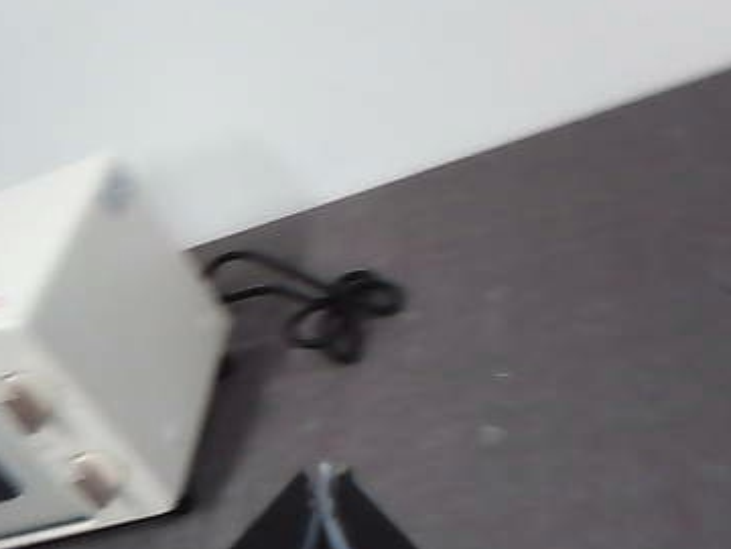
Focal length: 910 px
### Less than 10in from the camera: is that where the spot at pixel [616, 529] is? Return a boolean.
false

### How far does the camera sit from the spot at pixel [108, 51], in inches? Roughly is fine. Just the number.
33

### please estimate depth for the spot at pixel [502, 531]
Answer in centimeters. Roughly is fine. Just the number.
53

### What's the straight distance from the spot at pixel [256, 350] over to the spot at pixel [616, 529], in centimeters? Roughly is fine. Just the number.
36

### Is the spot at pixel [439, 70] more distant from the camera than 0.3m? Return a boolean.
true

